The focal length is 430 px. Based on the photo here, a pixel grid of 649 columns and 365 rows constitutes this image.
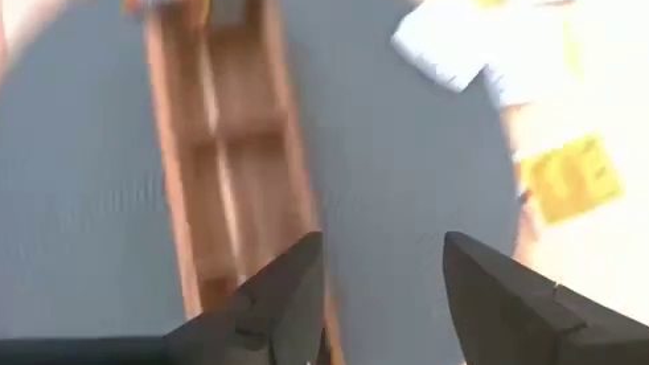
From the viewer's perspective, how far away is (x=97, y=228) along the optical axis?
0.290 meters

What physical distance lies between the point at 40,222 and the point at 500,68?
1.100 ft

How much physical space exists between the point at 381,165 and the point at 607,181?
0.166 m

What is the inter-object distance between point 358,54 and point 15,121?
0.242 metres

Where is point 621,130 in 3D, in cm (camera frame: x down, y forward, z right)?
(-4.0, 31.0, 22.6)

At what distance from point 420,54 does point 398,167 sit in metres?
0.085

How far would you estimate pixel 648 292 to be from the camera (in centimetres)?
29.1

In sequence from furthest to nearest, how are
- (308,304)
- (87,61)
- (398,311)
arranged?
1. (87,61)
2. (398,311)
3. (308,304)

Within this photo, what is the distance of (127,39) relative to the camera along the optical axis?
31.0cm

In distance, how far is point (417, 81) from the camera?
1.015ft

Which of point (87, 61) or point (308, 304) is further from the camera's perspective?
point (87, 61)

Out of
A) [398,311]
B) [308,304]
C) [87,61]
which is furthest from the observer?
[87,61]

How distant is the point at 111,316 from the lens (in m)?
0.282

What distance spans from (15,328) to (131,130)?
14.4 cm

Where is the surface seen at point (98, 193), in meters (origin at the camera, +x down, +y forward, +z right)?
(0.007, 0.294, -0.151)

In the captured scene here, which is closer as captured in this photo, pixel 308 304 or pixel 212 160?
pixel 308 304

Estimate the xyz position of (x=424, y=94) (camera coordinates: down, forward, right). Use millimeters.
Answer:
(-64, 308, 74)

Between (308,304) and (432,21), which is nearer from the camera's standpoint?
(308,304)

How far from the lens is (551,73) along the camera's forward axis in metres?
0.310

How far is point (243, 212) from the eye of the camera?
0.944 ft

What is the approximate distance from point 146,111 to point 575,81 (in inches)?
12.48

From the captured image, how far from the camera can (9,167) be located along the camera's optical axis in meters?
0.295

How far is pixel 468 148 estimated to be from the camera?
30.2cm
